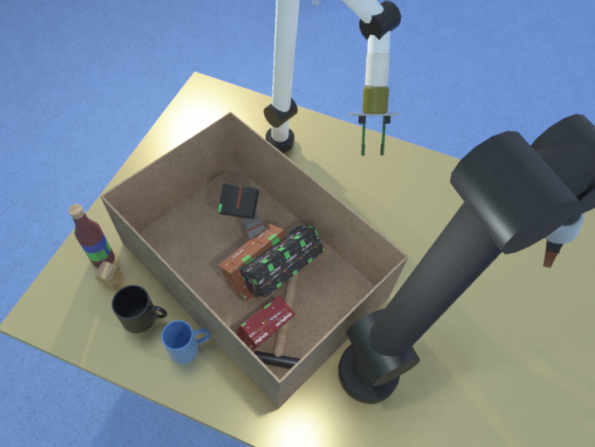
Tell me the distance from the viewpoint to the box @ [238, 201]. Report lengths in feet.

4.3 ft

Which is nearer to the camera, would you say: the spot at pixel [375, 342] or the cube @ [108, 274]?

the spot at pixel [375, 342]

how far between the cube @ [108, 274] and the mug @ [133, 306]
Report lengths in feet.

0.3 ft

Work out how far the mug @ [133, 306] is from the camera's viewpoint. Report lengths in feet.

4.2 ft

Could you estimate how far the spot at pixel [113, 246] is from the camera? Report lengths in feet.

4.5 ft

